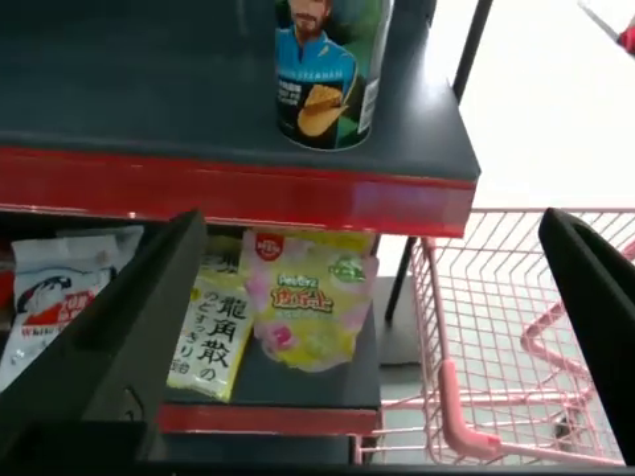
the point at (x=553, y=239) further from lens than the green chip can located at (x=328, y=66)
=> No
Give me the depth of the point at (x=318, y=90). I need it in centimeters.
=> 25.2 centimeters
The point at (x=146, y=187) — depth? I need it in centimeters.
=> 27.6 centimeters
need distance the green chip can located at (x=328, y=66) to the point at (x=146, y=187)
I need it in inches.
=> 5.3 inches
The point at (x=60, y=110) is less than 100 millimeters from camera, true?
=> No
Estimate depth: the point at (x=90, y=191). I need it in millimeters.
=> 277 millimeters
